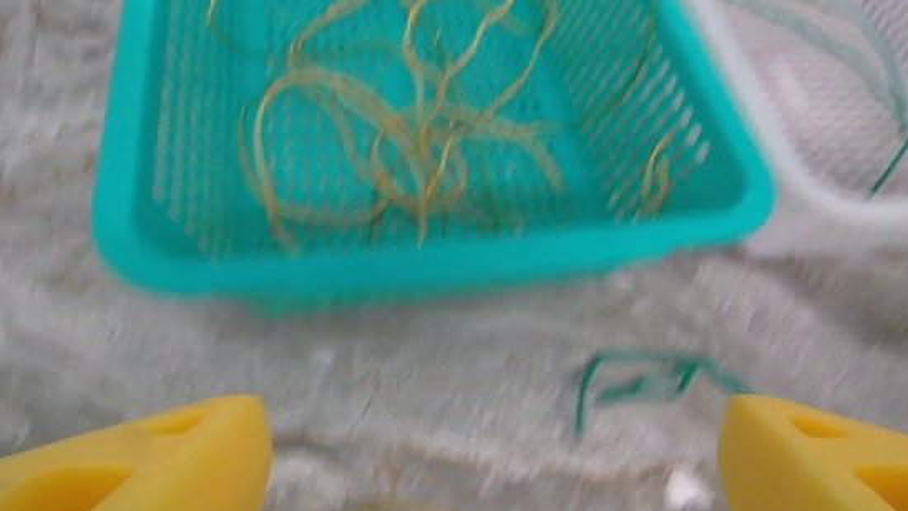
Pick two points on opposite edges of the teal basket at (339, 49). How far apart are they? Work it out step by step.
Real size ≈ 26.1 cm
Edges: (118, 43), (709, 60)
Apparent size = √((709 - 118)² + (60 - 43)²) = 591 px
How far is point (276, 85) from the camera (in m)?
0.361
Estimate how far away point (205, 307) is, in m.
0.311
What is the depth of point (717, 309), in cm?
35.5
